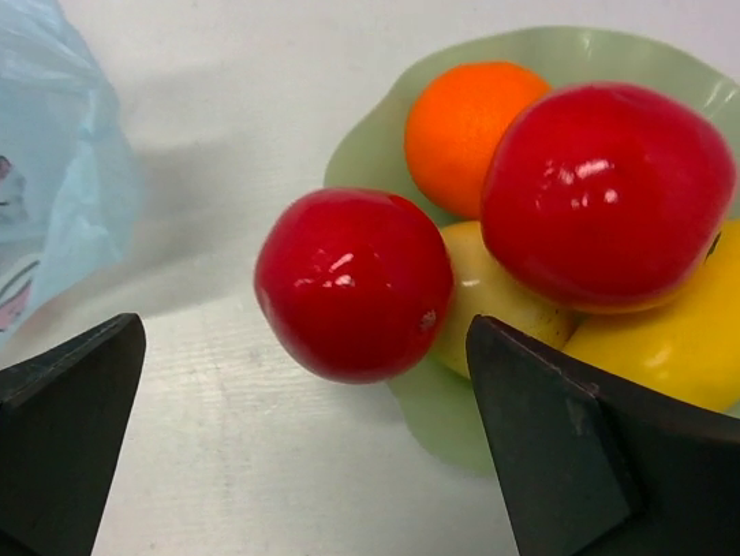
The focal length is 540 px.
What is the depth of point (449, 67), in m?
0.27
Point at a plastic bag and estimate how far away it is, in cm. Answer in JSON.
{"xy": [6, 196], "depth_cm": 36.1}
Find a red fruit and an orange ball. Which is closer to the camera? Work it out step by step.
Red fruit: at (352, 273), depth: about 18.0 cm
Orange ball: at (459, 120), depth: about 23.2 cm
Compare the depths: 18.0 < 23.2
Answer: red fruit
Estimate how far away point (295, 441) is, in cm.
28.4
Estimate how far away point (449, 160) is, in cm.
23.6
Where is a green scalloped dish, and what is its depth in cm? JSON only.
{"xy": [571, 55], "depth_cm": 26.9}
